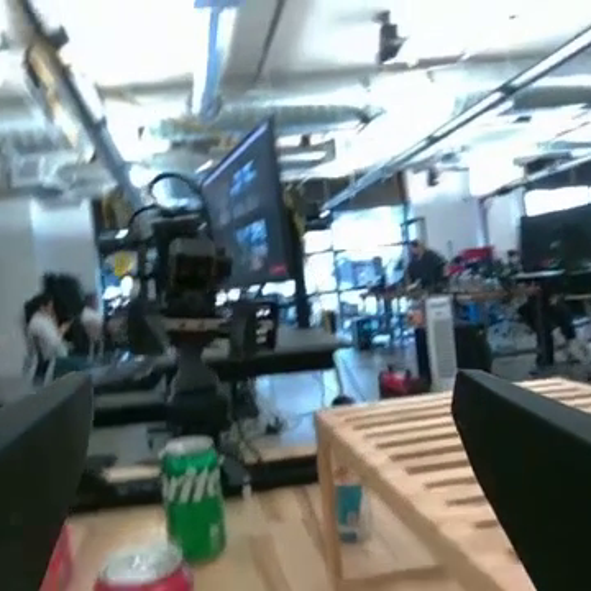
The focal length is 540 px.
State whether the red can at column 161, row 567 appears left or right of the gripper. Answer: left
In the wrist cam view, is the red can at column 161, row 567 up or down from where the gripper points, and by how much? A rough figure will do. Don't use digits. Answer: down twenty-two centimetres
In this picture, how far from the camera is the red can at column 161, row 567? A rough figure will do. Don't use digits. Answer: thirty-four centimetres
